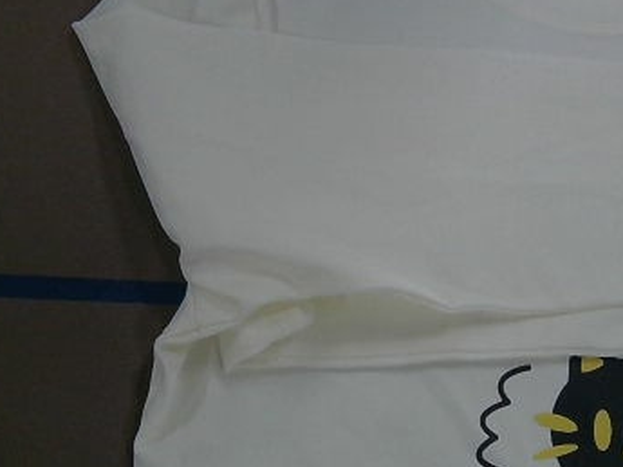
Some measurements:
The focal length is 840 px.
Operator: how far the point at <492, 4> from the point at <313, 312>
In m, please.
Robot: Roughly 0.194 m in a straight line.
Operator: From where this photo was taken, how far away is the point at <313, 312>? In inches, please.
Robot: Somewhere near 14.8 in.
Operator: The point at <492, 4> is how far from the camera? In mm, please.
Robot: I'd estimate 443 mm.
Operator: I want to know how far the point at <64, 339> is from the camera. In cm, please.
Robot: The depth is 36.7 cm.
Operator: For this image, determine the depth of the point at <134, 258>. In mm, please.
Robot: It's 382 mm away.
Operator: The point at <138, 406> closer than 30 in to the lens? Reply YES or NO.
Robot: YES.
